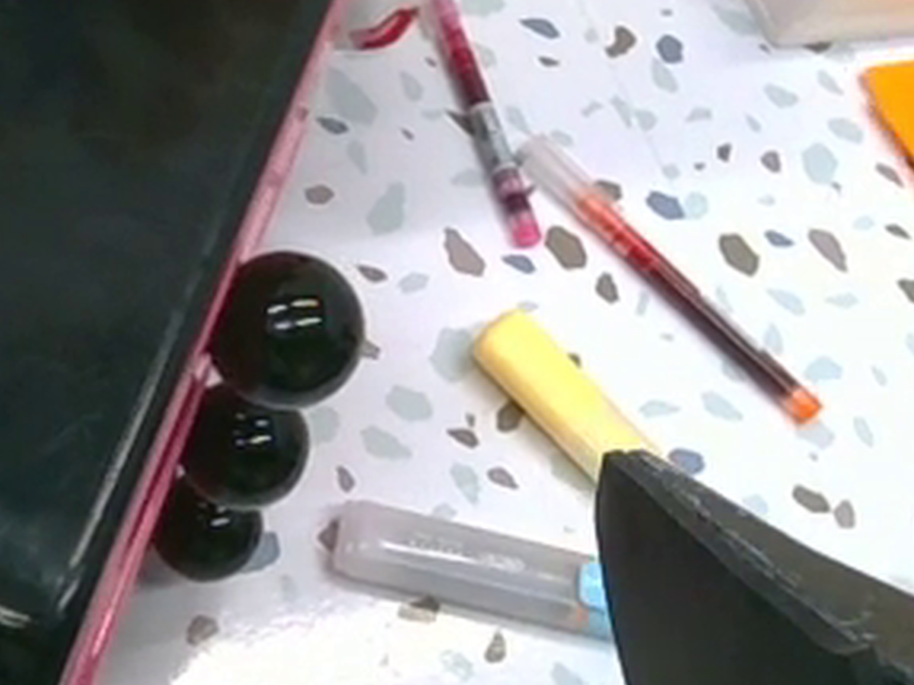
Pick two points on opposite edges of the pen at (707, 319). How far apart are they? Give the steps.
Real size ≈ 14.1 cm
Endpoints: (526, 145), (811, 419)
Size in pixels = √((811 − 526)² + (419 − 145)²) = 395 px
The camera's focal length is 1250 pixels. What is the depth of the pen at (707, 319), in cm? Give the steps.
Distance = focal length × real size ÷ size in pixels = 1250 × 14.1 ÷ 395 = 44.6 cm
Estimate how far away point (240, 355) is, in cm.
23.2
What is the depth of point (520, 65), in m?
0.496
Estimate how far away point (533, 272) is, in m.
0.446
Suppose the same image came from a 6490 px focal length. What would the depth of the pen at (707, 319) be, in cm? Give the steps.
Distance = focal length × real size ÷ size in pixels = 6490 × 14.1 ÷ 395 = 231.7 cm
